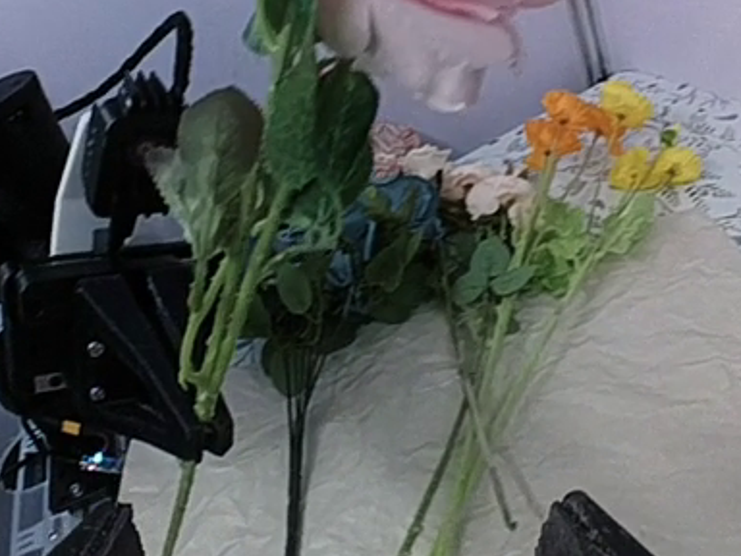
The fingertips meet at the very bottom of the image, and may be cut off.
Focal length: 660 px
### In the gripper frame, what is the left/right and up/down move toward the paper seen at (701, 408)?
Right by 24.0 cm / down by 19.4 cm

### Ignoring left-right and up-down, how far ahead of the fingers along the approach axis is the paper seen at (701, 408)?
21.2 cm

